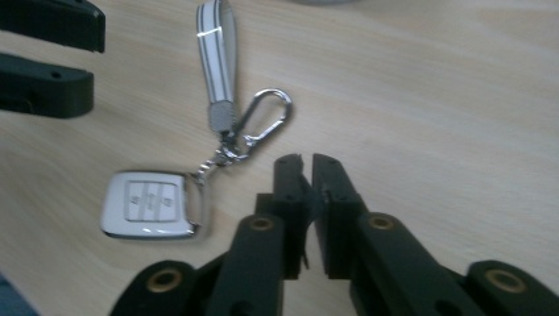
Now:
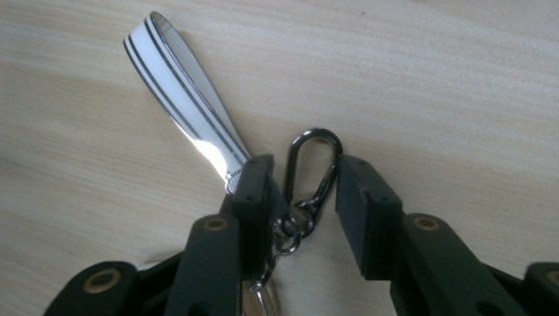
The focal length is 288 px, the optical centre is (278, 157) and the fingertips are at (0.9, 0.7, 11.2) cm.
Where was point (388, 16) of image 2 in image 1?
[350, 23]
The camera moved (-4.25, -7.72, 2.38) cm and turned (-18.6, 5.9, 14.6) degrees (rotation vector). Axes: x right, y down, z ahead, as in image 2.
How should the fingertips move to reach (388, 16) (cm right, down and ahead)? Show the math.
Same point in image 1: (350, 23)
Lens distortion: small
Without the rotation = (350, 23) rotated by (18.6, -5.9, -14.6) degrees = (275, -127)
Parallax in y = -127 - 16 = -143 px
Pixels from centre = -127 - 157 = -284 px
Depth = (focal length * move down - pixels from centre * move ahead) / parallax = (288 * (-7.72) - (-284) * 2.38) / (-143) = (-2223.36 - (-675.92)) / (-143) = -1547.44 / (-143) = 10.8 cm
Right of the camera = (x - centre x) * depth / focal length = (388 - 278) * 10.8 / 288 = 4.1 cm
Down from the camera = (y - centre y) * depth / focal length = (16 - 157) * 10.8 / 288 = -5.3 cm
Offset = (right, down, depth) - fingertips = (4.1, -5.3, 10.8) - (0.9, 0.7, 11.2) = (3.2, -6.0, -0.4) cm
Would the fingertips close on that exact spot? no
